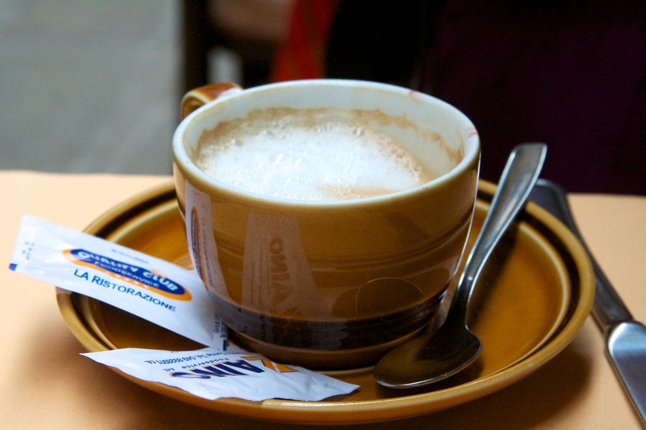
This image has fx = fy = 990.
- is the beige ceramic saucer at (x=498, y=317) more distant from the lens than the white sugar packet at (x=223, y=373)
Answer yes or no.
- yes
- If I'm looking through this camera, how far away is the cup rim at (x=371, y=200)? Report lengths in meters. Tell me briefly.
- 0.267 m from the camera.
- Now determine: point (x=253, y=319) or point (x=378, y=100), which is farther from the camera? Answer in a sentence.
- I'd go with point (x=378, y=100).
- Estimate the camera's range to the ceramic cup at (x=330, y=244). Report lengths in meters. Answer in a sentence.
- Its depth is about 0.270 m.
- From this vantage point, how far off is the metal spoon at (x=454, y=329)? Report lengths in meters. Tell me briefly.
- Roughly 0.310 m from the viewpoint.
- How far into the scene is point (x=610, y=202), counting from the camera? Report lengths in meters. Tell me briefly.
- 0.407 m from the camera.
